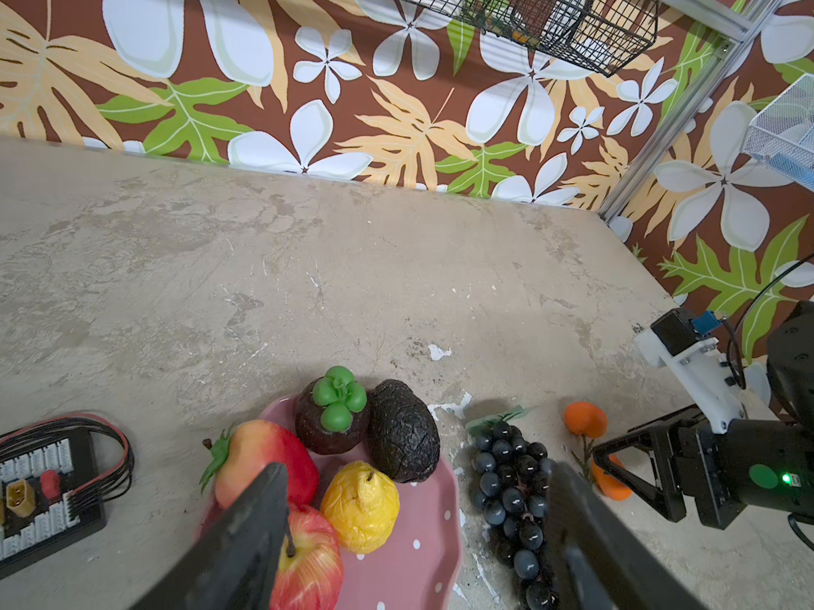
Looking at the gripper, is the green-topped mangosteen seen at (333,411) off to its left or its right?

From what I can see, left.

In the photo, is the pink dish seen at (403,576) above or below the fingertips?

The pink dish seen at (403,576) appears below the fingertips in the photo.

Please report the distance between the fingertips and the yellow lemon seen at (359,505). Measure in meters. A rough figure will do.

About 0.19 meters straight-line.

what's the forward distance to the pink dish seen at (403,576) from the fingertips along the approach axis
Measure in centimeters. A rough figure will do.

9 centimeters ahead.

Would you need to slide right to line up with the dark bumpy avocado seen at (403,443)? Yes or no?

no

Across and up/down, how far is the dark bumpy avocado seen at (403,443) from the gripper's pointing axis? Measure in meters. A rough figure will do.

It's 0.01 meters left and 0.15 meters down.

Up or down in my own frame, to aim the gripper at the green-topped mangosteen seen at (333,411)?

Move the gripper down.

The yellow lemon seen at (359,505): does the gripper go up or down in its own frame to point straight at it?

It's down.

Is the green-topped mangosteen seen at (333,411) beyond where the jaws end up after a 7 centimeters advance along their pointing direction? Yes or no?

yes

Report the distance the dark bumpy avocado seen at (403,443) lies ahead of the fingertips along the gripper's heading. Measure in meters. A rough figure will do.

It's 0.14 meters.

